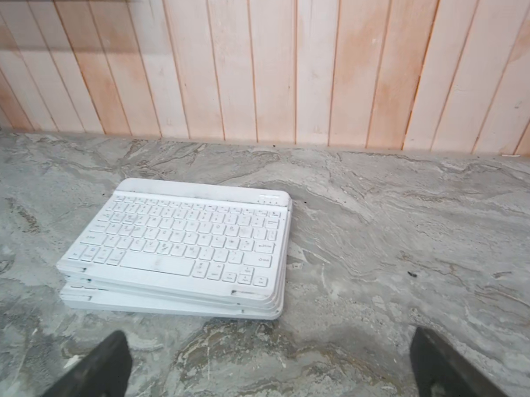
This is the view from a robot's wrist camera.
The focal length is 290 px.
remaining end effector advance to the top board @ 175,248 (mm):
225
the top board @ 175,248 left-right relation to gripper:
left
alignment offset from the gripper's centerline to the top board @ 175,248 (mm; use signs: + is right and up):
(-125, -144)
